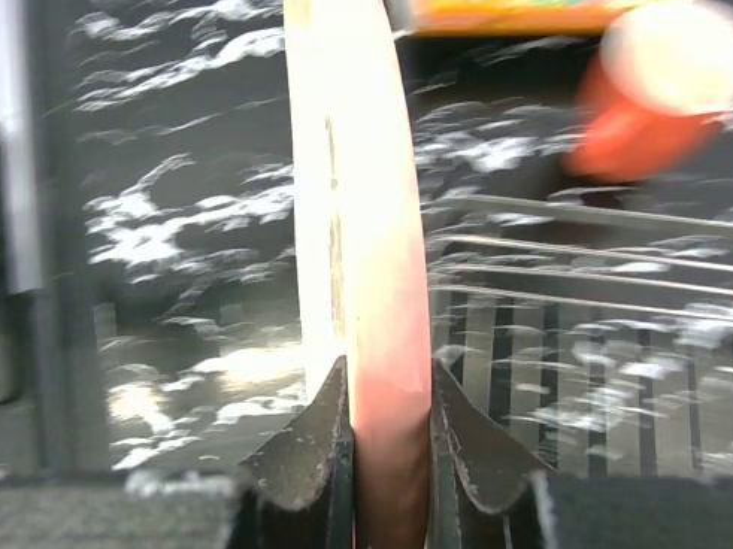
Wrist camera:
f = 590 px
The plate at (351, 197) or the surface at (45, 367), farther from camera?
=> My answer is the surface at (45, 367).
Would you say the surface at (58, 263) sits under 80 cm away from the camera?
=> Yes.
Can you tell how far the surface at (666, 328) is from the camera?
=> Maybe 38.6 cm.
